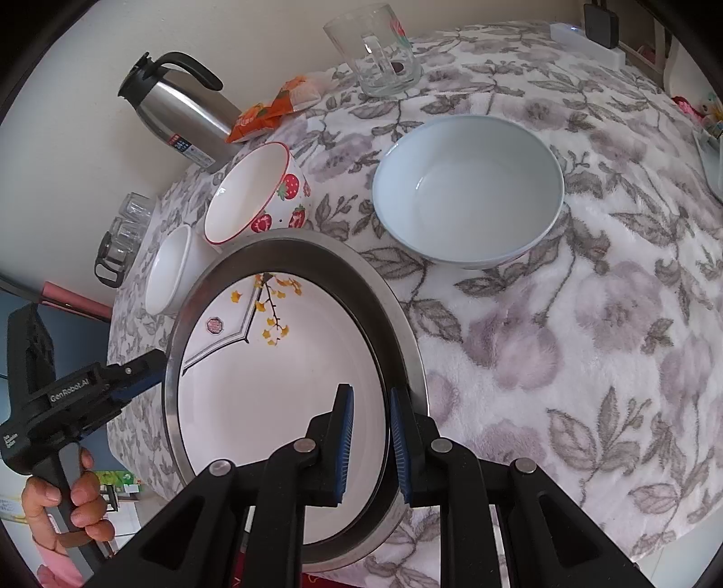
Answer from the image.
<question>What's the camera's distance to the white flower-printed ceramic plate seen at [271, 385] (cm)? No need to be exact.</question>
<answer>Roughly 18cm from the viewpoint.</answer>
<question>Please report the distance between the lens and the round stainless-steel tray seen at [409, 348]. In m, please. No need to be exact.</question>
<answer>I'd estimate 0.12m.</answer>
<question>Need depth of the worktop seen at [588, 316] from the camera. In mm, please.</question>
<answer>133mm or so.</answer>
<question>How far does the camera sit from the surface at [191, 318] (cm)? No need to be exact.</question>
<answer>It's about 20cm away.</answer>
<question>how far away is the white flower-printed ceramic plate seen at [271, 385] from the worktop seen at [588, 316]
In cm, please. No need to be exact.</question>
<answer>About 22cm.</answer>
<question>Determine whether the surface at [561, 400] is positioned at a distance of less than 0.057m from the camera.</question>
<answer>No</answer>
